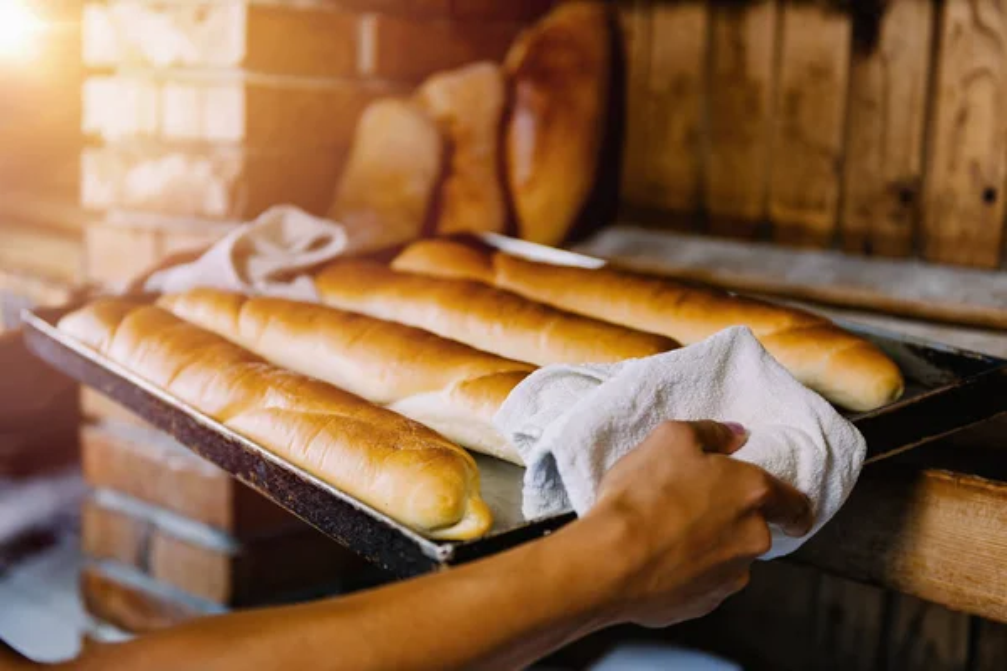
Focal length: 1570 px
Depth estimate for the bread loaf in background at x=678, y=316, please.
=> 1.07 meters
What's farther from the viewpoint: the white kitchen towel at x=682, y=391 or point x=423, y=170?
=> Point x=423, y=170
i need the depth for point x=986, y=2
=> 1.30 meters
What's the distance from my viewpoint to point x=821, y=27?
=> 1.39 meters
I'm wondering how far point x=821, y=27 is from the bread loaf in background at x=678, y=316.
=> 0.44 meters
what is distance of point x=1006, y=307 to the camera
=> 1.24 meters
Straight-line distance, point x=1006, y=307 to the white kitchen towel at x=682, y=391?
=> 0.48 meters
